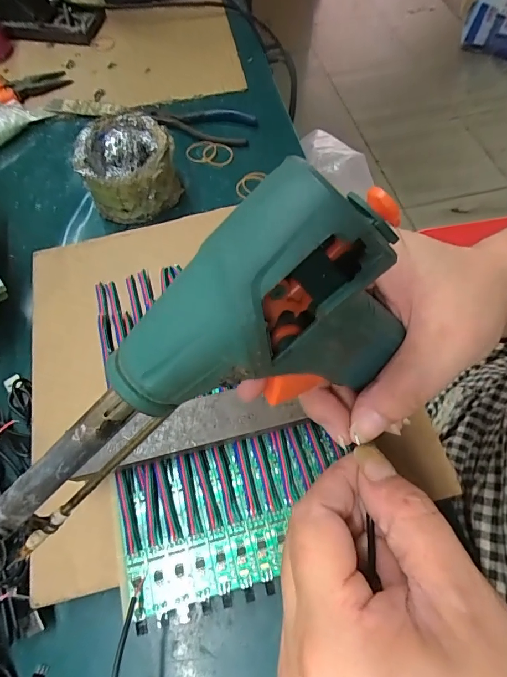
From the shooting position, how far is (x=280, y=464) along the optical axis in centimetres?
25.2

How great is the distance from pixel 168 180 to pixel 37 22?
1.148ft

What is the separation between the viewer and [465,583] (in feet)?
0.41

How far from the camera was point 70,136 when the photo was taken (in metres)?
0.46

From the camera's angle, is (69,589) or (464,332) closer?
(464,332)

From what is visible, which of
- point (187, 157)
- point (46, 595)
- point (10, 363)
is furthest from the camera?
point (187, 157)

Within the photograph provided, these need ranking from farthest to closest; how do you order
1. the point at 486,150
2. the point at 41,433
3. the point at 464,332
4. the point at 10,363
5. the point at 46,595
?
the point at 486,150 > the point at 10,363 > the point at 41,433 > the point at 46,595 > the point at 464,332

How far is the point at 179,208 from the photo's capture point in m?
0.40

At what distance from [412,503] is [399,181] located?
1.49 meters

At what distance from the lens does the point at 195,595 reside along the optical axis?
0.22 m

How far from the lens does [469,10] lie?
1851 millimetres

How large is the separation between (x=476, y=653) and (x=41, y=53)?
0.70 m

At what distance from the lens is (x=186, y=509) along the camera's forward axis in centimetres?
24.4

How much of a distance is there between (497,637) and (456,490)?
0.456 ft

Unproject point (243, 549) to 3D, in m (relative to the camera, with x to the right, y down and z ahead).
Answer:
(-0.006, 0.121, 0.233)

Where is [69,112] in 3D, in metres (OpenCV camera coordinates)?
(-0.214, -0.262, 0.472)

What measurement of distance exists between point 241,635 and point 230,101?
0.50 m

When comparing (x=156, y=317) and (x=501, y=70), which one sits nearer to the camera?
(x=156, y=317)

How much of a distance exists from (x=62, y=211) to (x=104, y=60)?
258 mm

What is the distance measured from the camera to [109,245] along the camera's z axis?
0.34 metres

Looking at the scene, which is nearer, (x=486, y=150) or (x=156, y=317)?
(x=156, y=317)

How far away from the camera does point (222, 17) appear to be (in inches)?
21.74

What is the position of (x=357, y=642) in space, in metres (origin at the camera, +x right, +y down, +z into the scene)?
(0.029, 0.083, 0.111)
